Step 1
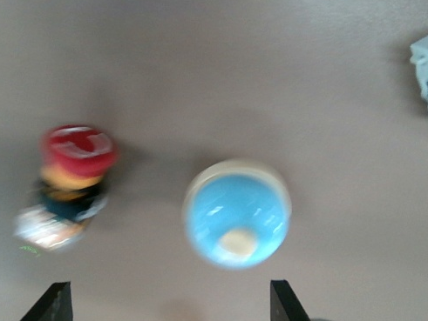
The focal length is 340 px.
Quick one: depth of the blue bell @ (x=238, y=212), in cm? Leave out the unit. 17.6
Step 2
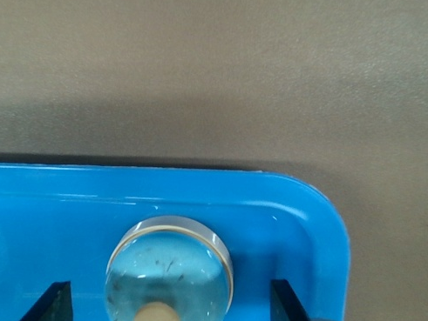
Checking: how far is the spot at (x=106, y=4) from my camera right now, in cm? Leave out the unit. 15.6
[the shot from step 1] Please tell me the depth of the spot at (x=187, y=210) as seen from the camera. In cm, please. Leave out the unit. 21.9
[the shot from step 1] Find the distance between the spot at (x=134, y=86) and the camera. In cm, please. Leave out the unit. 18.6
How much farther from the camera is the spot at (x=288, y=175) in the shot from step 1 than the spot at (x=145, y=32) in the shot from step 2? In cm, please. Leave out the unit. 4.7
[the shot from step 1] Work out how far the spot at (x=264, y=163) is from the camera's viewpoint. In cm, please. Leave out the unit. 20.2
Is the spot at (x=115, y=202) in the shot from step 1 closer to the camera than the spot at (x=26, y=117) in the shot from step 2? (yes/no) no
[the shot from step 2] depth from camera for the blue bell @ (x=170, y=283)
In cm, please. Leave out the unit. 13.8
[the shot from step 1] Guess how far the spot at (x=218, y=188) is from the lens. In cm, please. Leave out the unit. 18.5
